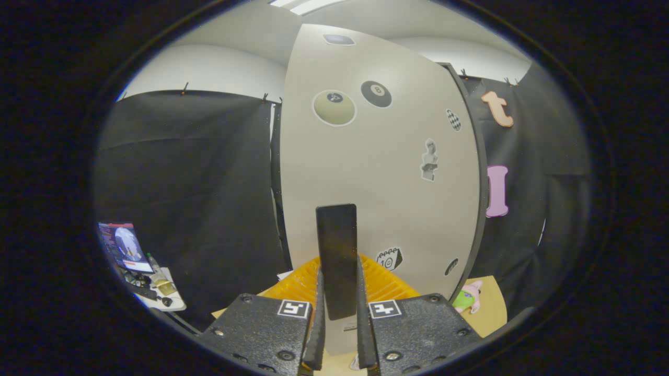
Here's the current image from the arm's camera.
Q: what is distance between the shoe cabinet door @ column 376, row 172 and the black billiard-ball sticker @ column 376, row 94
Report lengths in cm.
A: Approx. 10.6 cm
Q: Give the depth of the larger pale ball sticker @ column 334, row 108 relative to the camera. Report lengths in cm.
A: Approx. 15.4 cm
Q: Estimate the distance that separates the larger pale ball sticker @ column 334, row 108 and the calendar sticker @ column 390, row 258. Report lengths in cm.
A: Approx. 18.9 cm
Q: Distance of the point at column 376, row 234 from the lens in cm?
A: Approx. 16.5 cm
Q: Which has the larger distance to the camera, the point at column 268, row 142 or the shoe cabinet door @ column 376, row 172?
A: The point at column 268, row 142
Q: Which object lies further away from the lens, the black billiard-ball sticker @ column 376, row 94 or the point at column 209, row 225?
A: The point at column 209, row 225
Q: Depth to the calendar sticker @ column 390, row 258, please. Report lengths in cm.
A: Approx. 16.7 cm
Q: So is the point at column 408, row 164 further from the camera than 30 cm, would you say? (Y/N)
A: N
